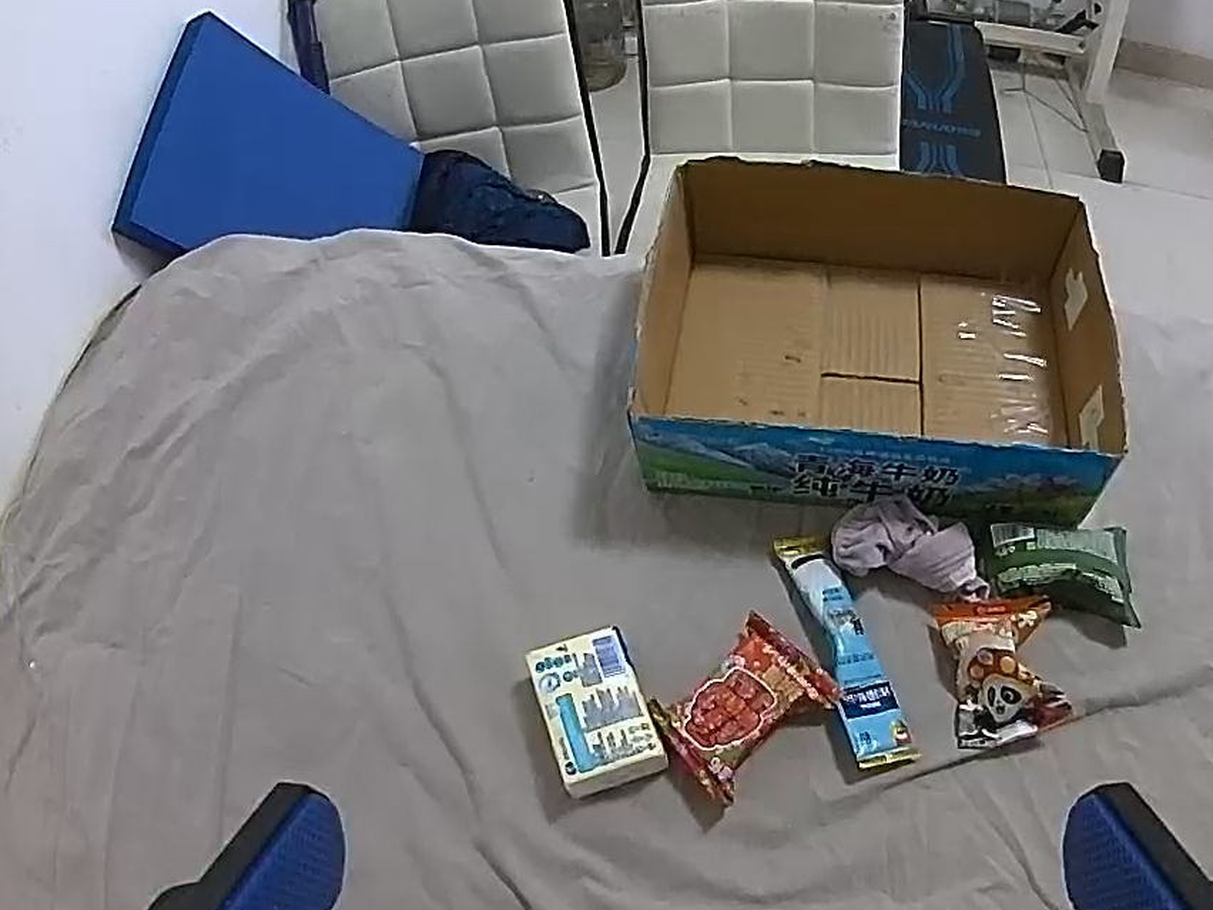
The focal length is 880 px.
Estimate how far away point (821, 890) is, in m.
0.51
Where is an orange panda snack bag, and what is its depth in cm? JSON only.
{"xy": [998, 672], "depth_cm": 53.6}
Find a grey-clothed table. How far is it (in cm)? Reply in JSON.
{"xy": [297, 475], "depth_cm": 66.5}
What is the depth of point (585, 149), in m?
1.22
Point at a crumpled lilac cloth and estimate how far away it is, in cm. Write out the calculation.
Pixel: (897, 549)
Endpoints: (832, 526), (975, 559)
Apparent size = sqrt((975 - 832)^2 + (559 - 526)^2) = 147 px
Physical size ≈ 10.1 cm
Distance = focal length * physical size / apparent size = 880 * 10.1 / 147 = 60.5 cm
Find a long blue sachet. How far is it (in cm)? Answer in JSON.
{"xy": [847, 655], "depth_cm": 56.3}
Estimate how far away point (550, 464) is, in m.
0.66
